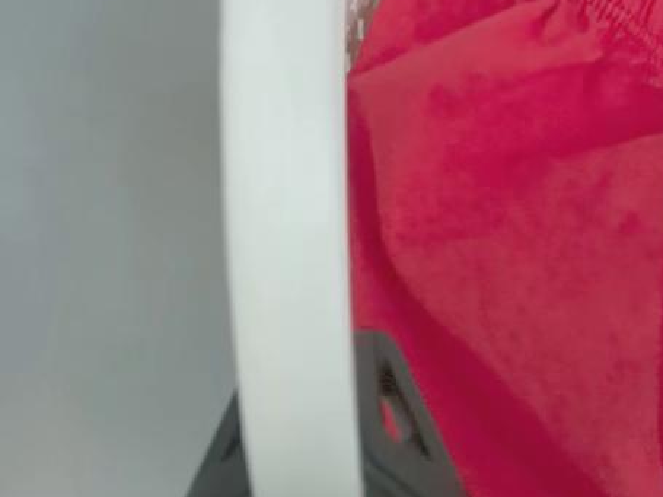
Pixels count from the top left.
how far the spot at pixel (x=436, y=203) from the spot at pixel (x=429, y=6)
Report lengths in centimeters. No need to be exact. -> 5 centimetres
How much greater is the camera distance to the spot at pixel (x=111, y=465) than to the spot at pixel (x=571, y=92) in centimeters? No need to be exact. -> 5 centimetres
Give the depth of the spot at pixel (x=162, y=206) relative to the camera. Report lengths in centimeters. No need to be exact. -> 21 centimetres
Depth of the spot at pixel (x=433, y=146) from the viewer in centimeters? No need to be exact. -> 14 centimetres
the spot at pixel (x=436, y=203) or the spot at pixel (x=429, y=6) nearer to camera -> The spot at pixel (x=436, y=203)
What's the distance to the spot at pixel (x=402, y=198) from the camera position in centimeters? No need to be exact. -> 14 centimetres
